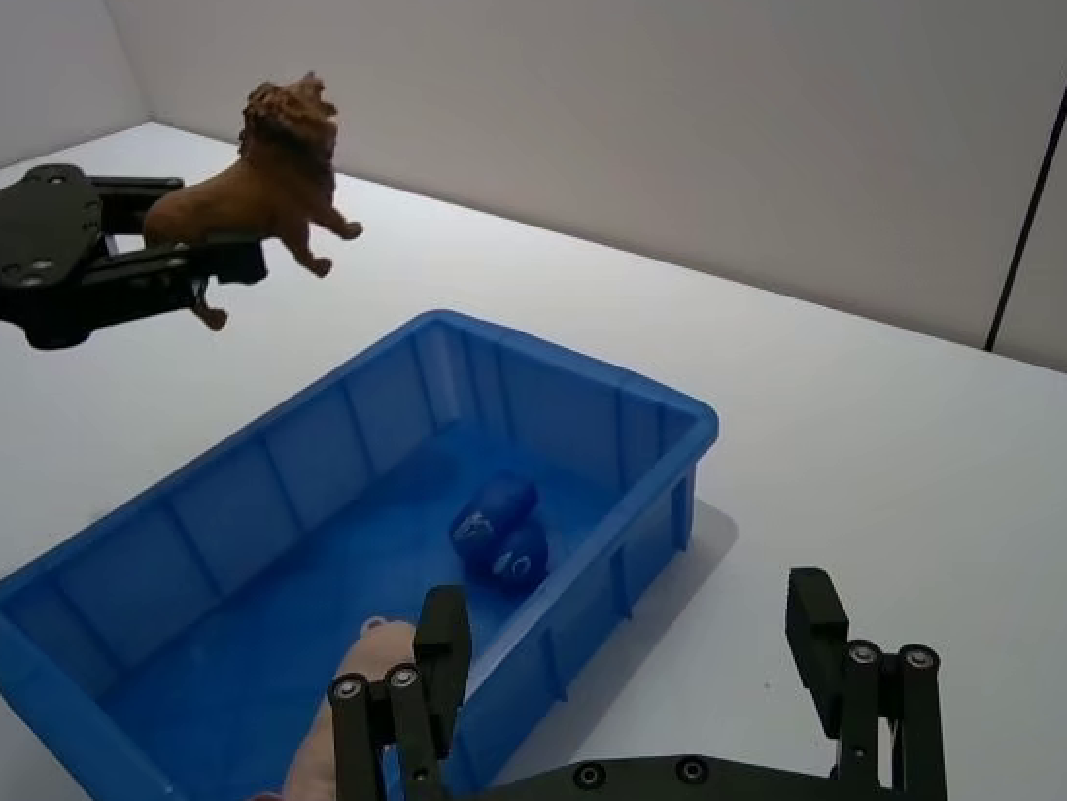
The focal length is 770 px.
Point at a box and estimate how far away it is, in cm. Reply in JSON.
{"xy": [170, 648], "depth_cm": 33.2}
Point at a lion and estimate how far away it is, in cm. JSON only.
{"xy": [278, 187], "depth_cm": 29.1}
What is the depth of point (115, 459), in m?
0.440
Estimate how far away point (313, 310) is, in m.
0.561
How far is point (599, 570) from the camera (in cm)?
28.1
